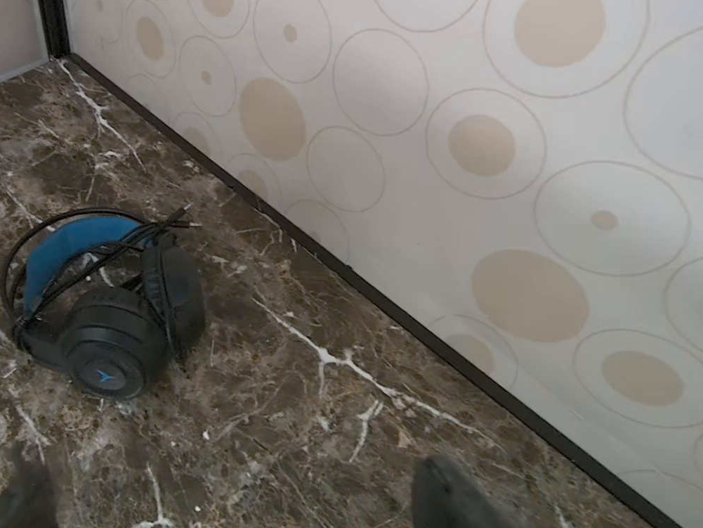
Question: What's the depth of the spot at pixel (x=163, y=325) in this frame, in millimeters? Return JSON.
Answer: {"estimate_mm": 399}

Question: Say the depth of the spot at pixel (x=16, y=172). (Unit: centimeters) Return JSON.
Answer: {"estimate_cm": 52}

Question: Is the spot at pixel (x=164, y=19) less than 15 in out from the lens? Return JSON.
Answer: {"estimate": false}

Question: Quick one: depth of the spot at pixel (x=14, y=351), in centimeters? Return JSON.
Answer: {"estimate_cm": 41}

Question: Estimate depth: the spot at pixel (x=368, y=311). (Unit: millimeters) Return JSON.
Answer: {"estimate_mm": 581}

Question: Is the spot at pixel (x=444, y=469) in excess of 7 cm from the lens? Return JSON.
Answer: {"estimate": true}

